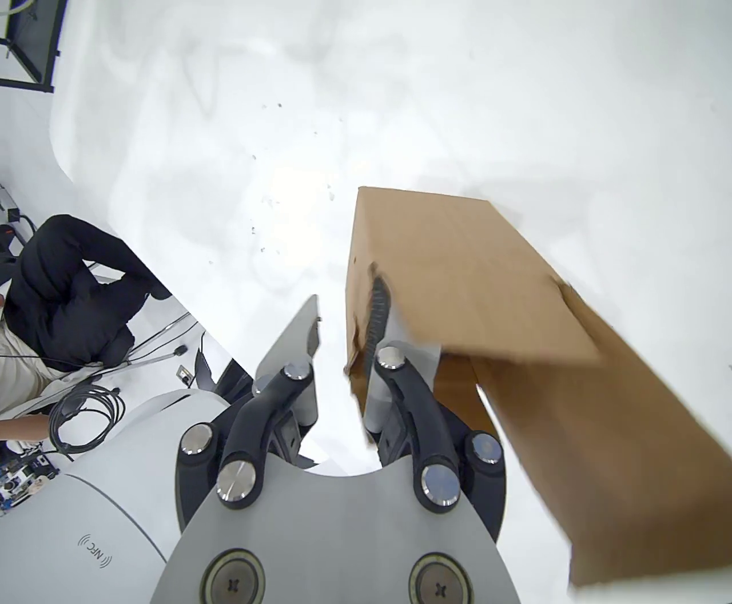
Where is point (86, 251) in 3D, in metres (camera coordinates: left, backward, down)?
(0.817, -0.850, -0.135)

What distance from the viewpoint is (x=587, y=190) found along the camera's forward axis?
15.7cm

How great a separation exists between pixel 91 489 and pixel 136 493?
4.8 cm

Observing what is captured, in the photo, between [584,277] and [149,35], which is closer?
[584,277]

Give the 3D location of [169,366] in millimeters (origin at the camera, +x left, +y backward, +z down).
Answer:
(926, -1448, 382)

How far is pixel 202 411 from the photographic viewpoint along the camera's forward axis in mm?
418

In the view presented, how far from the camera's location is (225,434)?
77 mm

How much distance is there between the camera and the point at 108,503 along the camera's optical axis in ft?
0.945

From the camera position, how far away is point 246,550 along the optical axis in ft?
0.161

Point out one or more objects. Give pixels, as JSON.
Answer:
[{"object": "carton", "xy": [456, 256]}]

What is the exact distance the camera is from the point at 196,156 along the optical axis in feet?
0.887

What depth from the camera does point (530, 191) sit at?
0.170 meters

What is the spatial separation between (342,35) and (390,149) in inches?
3.35

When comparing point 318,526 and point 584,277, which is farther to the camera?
point 584,277

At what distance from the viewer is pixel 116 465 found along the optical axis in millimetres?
320

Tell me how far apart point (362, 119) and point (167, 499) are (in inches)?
17.81

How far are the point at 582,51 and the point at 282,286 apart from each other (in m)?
0.281

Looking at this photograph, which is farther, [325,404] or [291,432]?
[325,404]
